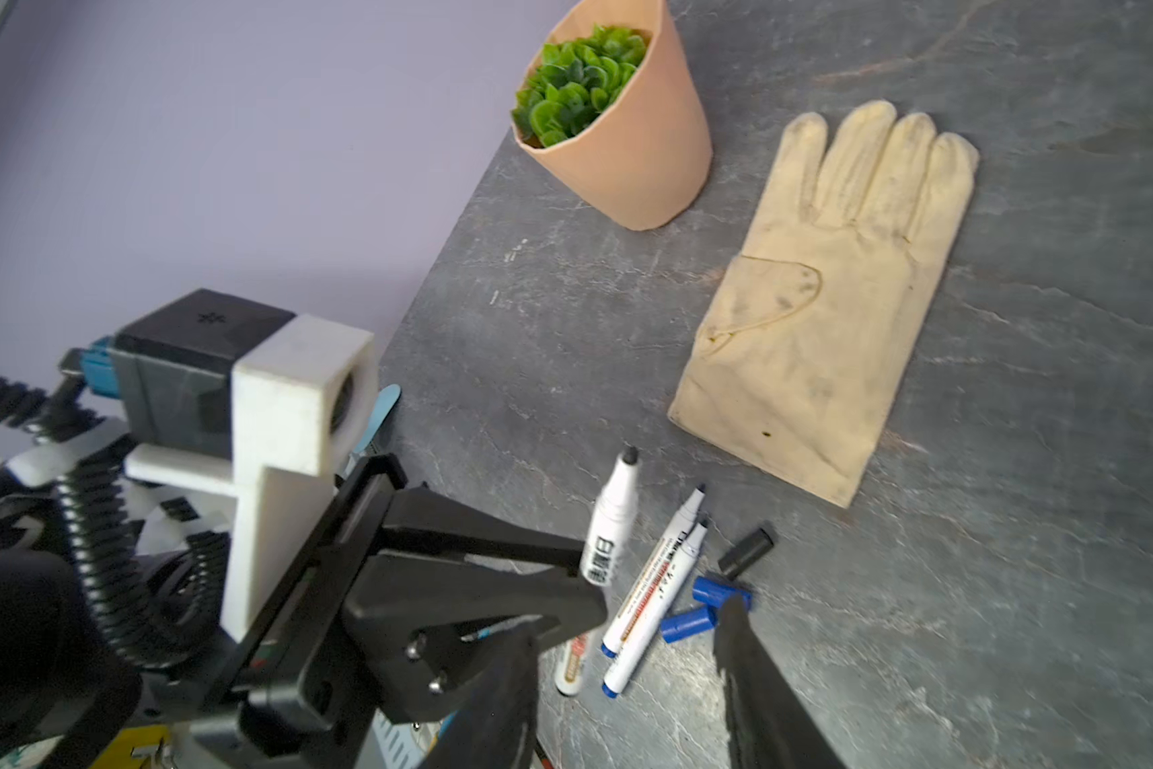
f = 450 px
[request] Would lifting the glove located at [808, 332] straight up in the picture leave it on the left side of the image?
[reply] no
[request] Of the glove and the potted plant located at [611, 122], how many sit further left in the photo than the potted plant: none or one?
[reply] none
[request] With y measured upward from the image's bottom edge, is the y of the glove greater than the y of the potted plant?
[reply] no
